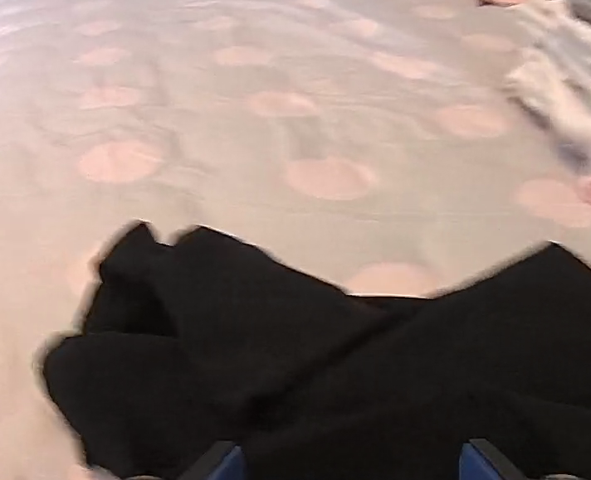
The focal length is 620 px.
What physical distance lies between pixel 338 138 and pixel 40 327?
30.1 centimetres

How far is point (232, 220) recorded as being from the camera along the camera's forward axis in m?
0.439

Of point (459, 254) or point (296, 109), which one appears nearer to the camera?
point (459, 254)

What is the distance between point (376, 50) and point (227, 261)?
510 mm

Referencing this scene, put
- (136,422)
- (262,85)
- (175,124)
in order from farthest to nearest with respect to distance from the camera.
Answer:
1. (262,85)
2. (175,124)
3. (136,422)

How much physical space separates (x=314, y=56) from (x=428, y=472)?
1.929 ft

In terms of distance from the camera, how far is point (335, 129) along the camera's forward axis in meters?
0.553

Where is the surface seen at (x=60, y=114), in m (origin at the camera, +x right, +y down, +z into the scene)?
(-0.243, -0.132, 0.598)

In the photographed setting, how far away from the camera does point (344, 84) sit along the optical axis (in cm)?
63.7

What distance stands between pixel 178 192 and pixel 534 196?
27.7 cm

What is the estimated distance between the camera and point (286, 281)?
0.286 metres

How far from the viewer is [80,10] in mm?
941

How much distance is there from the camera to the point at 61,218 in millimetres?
447

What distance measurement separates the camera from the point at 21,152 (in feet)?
1.763

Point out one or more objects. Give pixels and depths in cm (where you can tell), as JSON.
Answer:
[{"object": "polka-dot bed", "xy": [187, 85], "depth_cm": 64.3}, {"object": "black garment", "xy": [436, 367]}]

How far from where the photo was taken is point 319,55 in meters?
0.709

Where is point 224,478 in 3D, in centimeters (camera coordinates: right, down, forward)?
(-1.4, 4.6, 11.3)

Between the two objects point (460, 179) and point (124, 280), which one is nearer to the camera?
point (124, 280)
